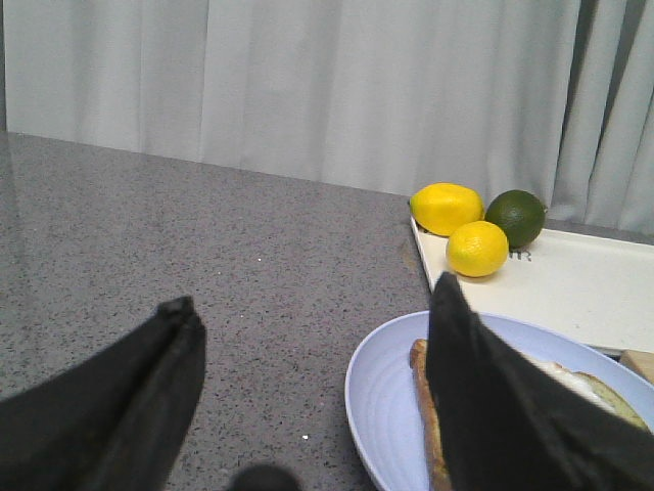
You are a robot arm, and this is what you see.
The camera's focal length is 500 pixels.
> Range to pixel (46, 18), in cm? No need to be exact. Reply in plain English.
Looking through the camera, pixel (46, 18) is about 69 centimeters away.
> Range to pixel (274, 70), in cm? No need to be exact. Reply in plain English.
Looking through the camera, pixel (274, 70) is about 70 centimeters away.
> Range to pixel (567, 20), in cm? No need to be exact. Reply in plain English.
Looking through the camera, pixel (567, 20) is about 64 centimeters away.
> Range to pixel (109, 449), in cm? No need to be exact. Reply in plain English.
Looking through the camera, pixel (109, 449) is about 7 centimeters away.
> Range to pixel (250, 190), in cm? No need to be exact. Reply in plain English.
Looking through the camera, pixel (250, 190) is about 68 centimeters away.
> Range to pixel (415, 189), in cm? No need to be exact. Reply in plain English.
Looking through the camera, pixel (415, 189) is about 76 centimeters away.
